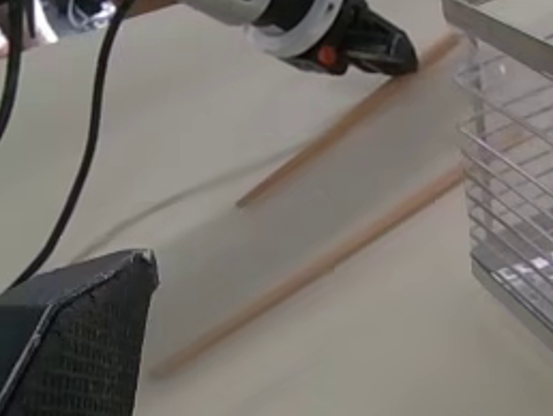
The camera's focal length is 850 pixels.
How far away from the viewer does the spot at (476, 339) sit?
Answer:
It's about 339 mm away.
From this vantage point, how far off is the spot at (350, 144)?
Answer:
The spot at (350, 144) sits about 477 mm away.
Who's closer to the camera, the spot at (262, 357) or the spot at (348, 230)?
Answer:
the spot at (262, 357)
Taking 100 mm as the threshold, is the spot at (479, 337) beyond it from the camera? Write 1 for yes and 0 for no.
Answer:
1
